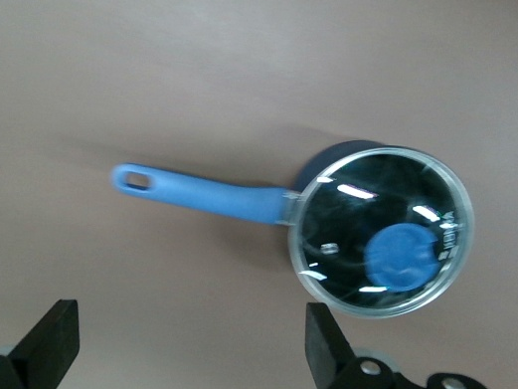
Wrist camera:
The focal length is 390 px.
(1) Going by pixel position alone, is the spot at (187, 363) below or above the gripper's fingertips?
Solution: The spot at (187, 363) appears below the gripper's fingertips in the camera image.
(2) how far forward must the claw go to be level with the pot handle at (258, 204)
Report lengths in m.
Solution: Roughly 0.202 m ahead of the tips.
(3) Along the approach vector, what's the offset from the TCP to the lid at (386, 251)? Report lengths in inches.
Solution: Roughly 6.0 in ahead of the tips.
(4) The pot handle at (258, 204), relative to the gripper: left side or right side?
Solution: From what I can see, right.
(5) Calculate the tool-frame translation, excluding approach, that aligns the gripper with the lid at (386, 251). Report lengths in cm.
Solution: Move the gripper 15.0 cm right and 2.4 cm down.
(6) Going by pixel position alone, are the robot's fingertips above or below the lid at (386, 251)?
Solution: In the 2D image, the robot's fingertips are below the lid at (386, 251).
